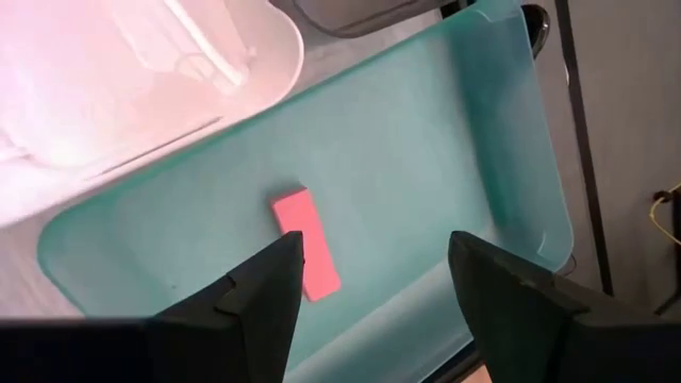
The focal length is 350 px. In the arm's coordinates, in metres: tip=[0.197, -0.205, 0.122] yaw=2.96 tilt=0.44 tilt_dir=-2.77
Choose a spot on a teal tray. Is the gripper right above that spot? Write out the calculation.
Teal tray: at (447, 138)
Where the gripper would land: (287, 198)
Error right in the picture ≈ 0.124 m
Error up in the picture ≈ 0.038 m
Picture right, in the arm's axes = (cos(yaw), sin(yaw)) = (cos(2.96), sin(2.96)) = (-0.984, 0.181)
Picture up, in the arm's axes = (-sin(yaw), cos(yaw)) = (-0.181, -0.984)
Move = error right · picture right + error up · picture up = 0.124 · (-0.984, 0.181) + 0.038 · (-0.181, -0.984) = (-0.129, -0.015) m
Target = tip + move = (0.197, -0.205) + (-0.129, -0.015) = (0.068, -0.220) m
Length of the move = √((-0.129)² + (-0.015)²) = 0.130 m
Lined up (within 0.02 m)? 0.130 ≥ 0.02, so no
